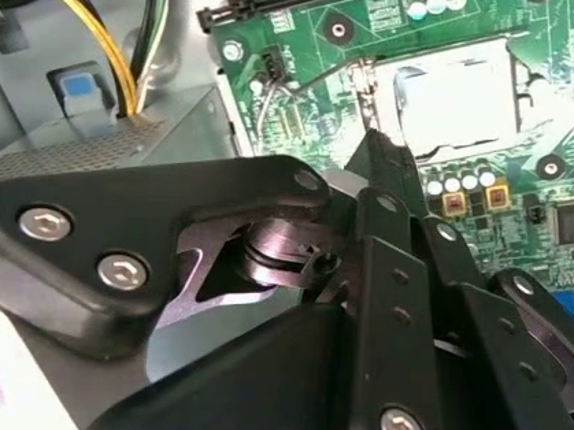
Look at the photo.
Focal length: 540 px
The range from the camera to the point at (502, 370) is eighty millimetres.
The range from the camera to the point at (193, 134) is two hundred ten millimetres.
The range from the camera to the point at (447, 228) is one hundred twenty-eight millimetres.
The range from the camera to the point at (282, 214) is one hundred seven millimetres.
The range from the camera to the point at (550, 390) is eighty-one millimetres.
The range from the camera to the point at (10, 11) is two hundred forty millimetres.
